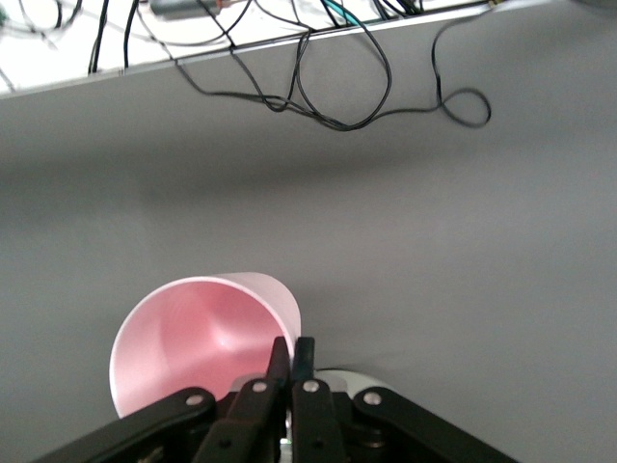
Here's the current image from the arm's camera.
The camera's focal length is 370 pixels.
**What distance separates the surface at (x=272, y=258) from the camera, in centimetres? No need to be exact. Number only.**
54

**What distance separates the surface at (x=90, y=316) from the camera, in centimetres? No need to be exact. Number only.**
55

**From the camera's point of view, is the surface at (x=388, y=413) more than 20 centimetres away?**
No.

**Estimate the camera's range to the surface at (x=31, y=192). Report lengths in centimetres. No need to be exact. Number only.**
54

